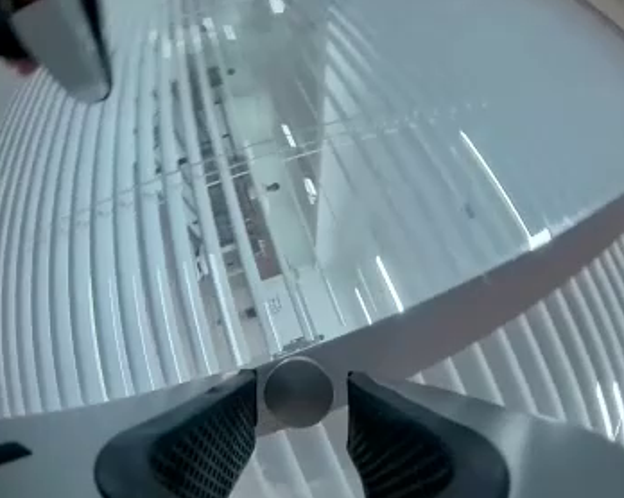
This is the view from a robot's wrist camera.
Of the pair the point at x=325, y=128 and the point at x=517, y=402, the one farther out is the point at x=325, y=128.
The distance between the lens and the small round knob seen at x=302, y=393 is 11.1 centimetres.
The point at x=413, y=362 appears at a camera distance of 12.5 centimetres.
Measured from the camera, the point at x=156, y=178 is 18.9 centimetres away.
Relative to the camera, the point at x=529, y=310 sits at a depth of 13.4 centimetres.
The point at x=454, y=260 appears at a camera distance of 17.1 centimetres.
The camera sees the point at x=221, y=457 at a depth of 8.0 centimetres.
